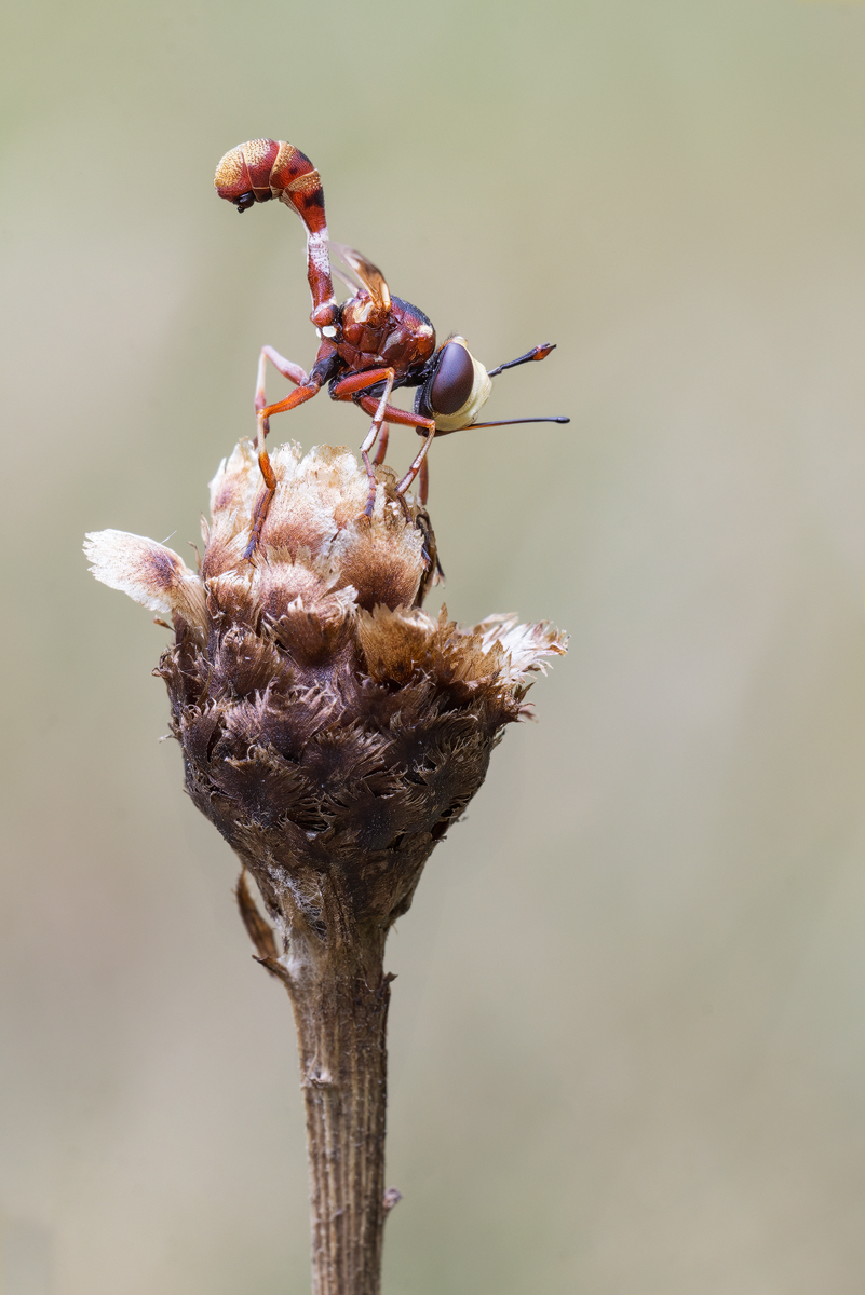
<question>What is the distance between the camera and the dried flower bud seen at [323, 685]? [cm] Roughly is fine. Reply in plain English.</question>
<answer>The dried flower bud seen at [323, 685] appears at a camera distance of 4 cm.</answer>
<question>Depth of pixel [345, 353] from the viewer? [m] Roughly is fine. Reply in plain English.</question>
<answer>From the lens, pixel [345, 353] is about 0.05 m away.</answer>
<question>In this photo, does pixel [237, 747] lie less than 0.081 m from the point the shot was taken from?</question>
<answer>Yes</answer>
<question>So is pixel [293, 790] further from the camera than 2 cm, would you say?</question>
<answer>Yes</answer>
